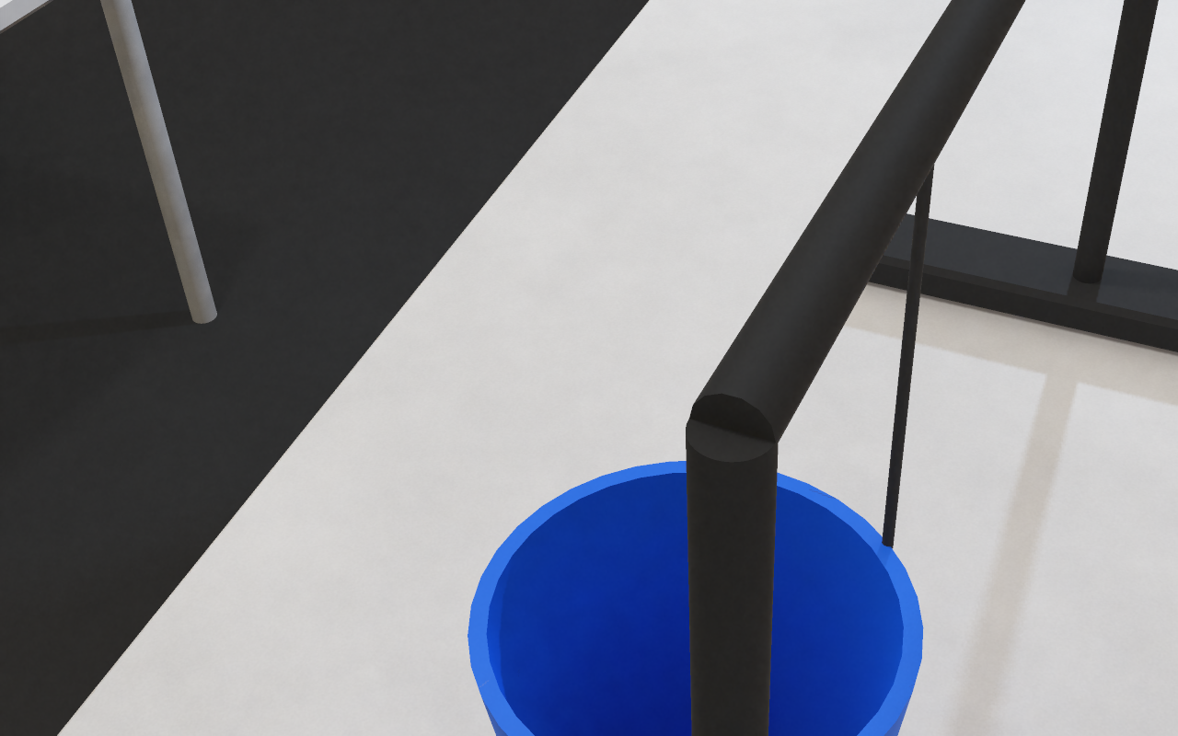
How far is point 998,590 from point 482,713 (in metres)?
0.138

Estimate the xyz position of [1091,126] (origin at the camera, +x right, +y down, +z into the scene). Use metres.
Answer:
(0.190, -0.091, 0.562)

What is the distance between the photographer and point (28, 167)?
195.7cm

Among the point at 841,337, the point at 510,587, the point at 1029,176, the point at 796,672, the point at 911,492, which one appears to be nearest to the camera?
the point at 510,587

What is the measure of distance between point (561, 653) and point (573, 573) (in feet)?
0.053

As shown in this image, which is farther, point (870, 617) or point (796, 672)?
point (796, 672)

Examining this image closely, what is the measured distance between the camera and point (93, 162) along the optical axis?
77.11 inches

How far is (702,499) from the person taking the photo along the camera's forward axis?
0.145 meters

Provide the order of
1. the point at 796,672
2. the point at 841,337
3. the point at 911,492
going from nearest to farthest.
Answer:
the point at 796,672 → the point at 911,492 → the point at 841,337

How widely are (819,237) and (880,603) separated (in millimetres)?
102

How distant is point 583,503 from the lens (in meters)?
0.258

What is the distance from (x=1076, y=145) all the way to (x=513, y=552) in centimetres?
37.8

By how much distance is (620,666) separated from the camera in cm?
28.1

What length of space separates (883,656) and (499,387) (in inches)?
9.33

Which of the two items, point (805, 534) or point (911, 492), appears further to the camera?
point (911, 492)

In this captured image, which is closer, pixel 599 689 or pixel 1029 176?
pixel 599 689

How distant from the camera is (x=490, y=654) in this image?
9.23 inches

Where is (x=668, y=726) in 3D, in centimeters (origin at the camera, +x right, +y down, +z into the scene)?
(1.6, 7.1, 29.3)

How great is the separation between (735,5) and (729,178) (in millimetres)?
140

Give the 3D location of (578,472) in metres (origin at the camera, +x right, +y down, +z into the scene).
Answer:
(-0.003, 0.030, 0.433)

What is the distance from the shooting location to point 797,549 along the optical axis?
10.27 inches

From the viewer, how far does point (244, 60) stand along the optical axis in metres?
2.155

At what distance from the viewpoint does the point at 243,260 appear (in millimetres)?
1765
